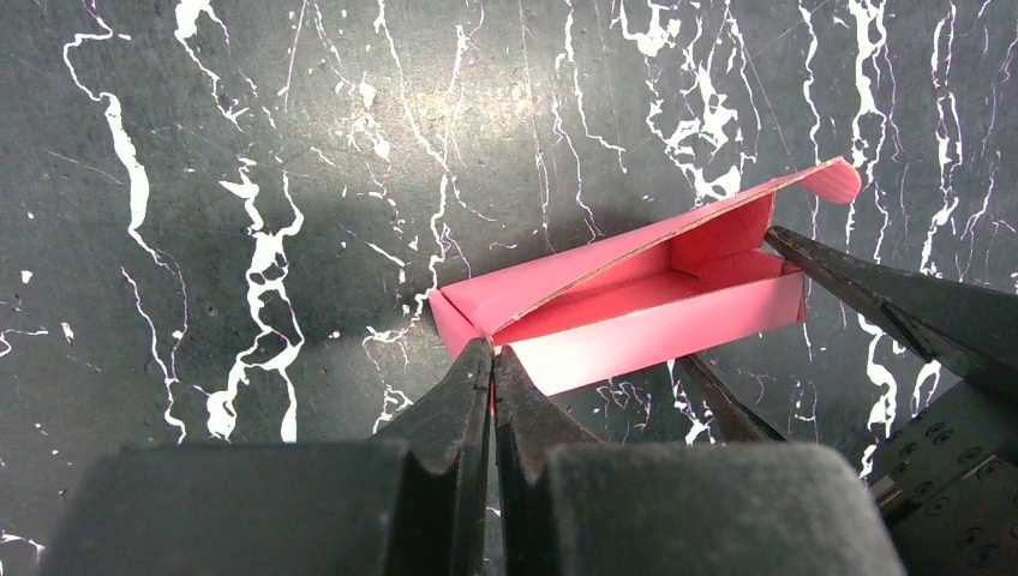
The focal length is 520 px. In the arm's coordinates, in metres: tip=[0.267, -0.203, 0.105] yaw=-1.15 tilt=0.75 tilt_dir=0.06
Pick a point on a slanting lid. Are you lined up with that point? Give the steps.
Slanting lid: pixel (496, 297)
Spot straight below the gripper: (458, 323)
Gap right in the image ≈ 0.005 m
Gap up in the image ≈ 0.015 m
Image right, in the arm's axes = (cos(yaw), sin(yaw)) = (cos(-1.15), sin(-1.15)) = (0.408, -0.913)
Image up, in the arm's axes = (-sin(yaw), cos(yaw)) = (0.913, 0.408)
Move = gap right × image right + gap up × image up = 0.005 × (0.408, -0.913) + 0.015 × (0.913, 0.408) = (0.016, 0.002) m
Goal = tip + move = (0.267, -0.203) + (0.016, 0.002) = (0.283, -0.201) m
Distance to move = √(0.016² + 0.002²) = 0.016 m
Lined up (within 0.02 m)? 0.016 < 0.02, so yes
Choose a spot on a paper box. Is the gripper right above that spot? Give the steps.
Paper box: pixel (683, 275)
Spot straight below the gripper: (458, 323)
Gap right in the image ≈ 0.112 m
Gap up in the image ≈ 0.009 m
Image right, in the arm's axes = (cos(yaw), sin(yaw)) = (cos(-1.15), sin(-1.15)) = (0.408, -0.913)
Image up, in the arm's axes = (-sin(yaw), cos(yaw)) = (0.913, 0.408)
Move = gap right × image right + gap up × image up = 0.112 × (0.408, -0.913) + 0.009 × (0.913, 0.408) = (0.054, -0.099) m
Goal = tip + move = (0.267, -0.203) + (0.054, -0.099) = (0.321, -0.302) m
Distance to move = √(0.054² + (-0.099)²) = 0.113 m
Lined up (within 0.02 m)? 0.113 ≥ 0.02, so no
